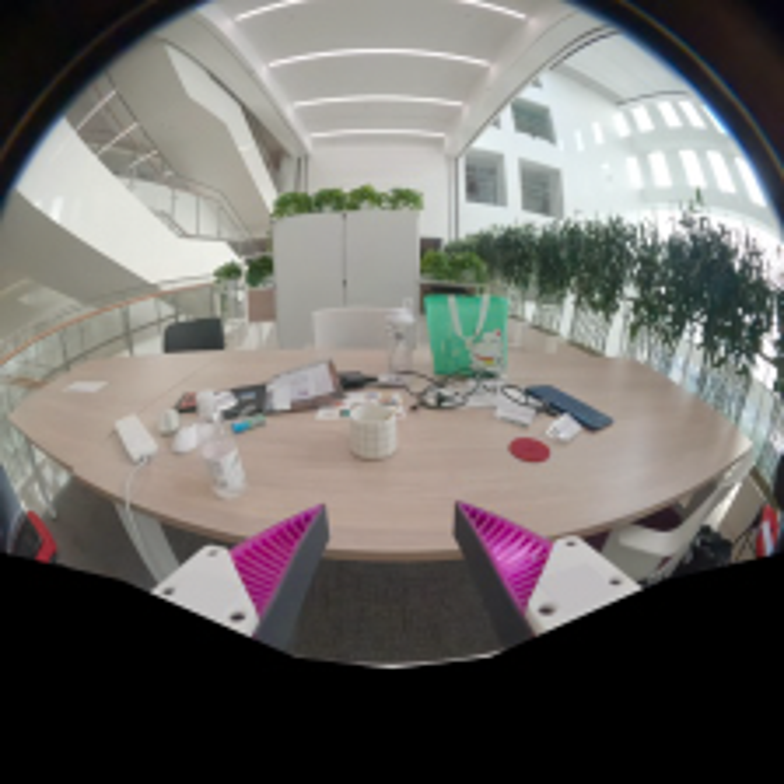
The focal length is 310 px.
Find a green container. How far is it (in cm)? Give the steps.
Pixel: (467, 337)
Edge pixels: (465, 295), (465, 372)
Apparent size = 372 - 295 = 77 px
Physical size ≈ 23.7 cm
Depth = focal length * physical size / apparent size = 310 * 23.7 / 77 = 95.4 cm
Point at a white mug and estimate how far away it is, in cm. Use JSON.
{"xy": [372, 425], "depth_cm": 52.5}
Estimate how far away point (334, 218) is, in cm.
271.1
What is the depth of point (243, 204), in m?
4.852
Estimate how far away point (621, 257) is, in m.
2.036
